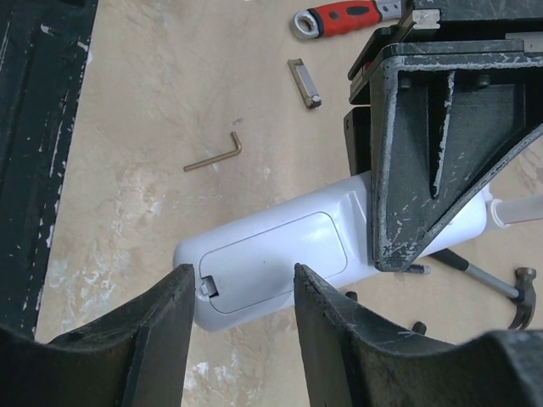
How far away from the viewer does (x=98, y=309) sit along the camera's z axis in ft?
0.874

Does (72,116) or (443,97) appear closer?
(443,97)

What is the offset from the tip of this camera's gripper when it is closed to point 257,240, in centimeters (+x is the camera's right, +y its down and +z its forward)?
(0.5, -1.3, 0.8)

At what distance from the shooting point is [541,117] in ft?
0.475

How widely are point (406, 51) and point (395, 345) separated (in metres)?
0.107

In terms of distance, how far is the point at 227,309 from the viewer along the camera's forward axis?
0.153 m

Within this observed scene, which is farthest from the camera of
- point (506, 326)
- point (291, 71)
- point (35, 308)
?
point (506, 326)

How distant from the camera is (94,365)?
0.046m

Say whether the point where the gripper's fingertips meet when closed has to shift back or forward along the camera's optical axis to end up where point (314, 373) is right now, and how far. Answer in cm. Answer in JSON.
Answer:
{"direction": "back", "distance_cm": 4.8}

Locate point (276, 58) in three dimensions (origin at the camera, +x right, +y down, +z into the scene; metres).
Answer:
(0.004, -0.155, 0.397)

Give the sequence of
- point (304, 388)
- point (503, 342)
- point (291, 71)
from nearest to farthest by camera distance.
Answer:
1. point (503, 342)
2. point (304, 388)
3. point (291, 71)

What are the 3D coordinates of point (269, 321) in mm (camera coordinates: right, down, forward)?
(-2, 104, 323)

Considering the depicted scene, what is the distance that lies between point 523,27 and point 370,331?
132mm

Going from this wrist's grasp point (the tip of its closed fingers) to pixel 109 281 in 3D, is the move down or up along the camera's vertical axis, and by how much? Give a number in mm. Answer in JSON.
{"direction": "down", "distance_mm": 31}

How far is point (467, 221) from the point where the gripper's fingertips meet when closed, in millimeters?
99

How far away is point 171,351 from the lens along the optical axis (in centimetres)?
9.4

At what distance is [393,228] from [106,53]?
292 mm

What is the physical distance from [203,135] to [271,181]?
0.078 meters

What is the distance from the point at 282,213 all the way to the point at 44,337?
20.7 cm

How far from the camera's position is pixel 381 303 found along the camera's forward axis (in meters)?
0.379

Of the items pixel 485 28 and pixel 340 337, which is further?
pixel 485 28

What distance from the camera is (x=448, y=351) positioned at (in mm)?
42

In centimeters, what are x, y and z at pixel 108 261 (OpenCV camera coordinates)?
(-12.7, 4.5, 27.7)

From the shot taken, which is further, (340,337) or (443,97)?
(443,97)

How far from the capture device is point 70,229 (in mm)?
271

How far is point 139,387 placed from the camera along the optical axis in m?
0.065

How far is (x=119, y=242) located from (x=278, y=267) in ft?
0.587
